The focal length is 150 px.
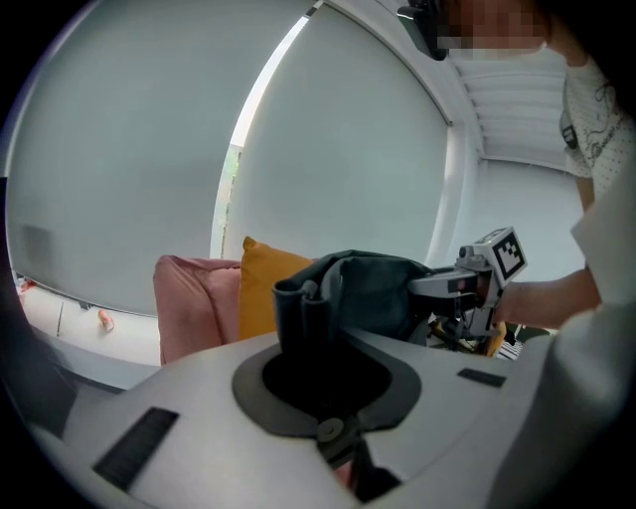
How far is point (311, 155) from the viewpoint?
0.60 m

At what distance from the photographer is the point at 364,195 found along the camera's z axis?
788 mm

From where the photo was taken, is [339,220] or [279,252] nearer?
[279,252]

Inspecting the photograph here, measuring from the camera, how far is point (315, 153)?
0.60 meters

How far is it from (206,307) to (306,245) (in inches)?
20.00

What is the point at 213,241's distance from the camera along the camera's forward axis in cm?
51.8

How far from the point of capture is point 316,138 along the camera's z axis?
22.75 inches

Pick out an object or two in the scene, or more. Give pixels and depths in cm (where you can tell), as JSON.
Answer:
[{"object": "backpack", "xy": [373, 287]}, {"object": "pink seat", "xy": [188, 298], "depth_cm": 25.3}, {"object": "pale window blind", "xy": [149, 148]}]

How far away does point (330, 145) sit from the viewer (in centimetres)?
61.7

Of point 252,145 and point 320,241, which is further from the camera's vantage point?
point 320,241

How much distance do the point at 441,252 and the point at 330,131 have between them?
1430 mm

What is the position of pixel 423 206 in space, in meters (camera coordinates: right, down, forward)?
(0.888, -0.403, 1.102)

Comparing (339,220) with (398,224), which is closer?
(339,220)

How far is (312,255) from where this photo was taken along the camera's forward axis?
75.8 cm

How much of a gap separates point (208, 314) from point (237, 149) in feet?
1.84

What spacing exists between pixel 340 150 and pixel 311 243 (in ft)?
1.58

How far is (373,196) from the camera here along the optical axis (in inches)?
32.26

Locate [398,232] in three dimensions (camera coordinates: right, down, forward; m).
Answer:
(0.583, -0.157, 1.024)
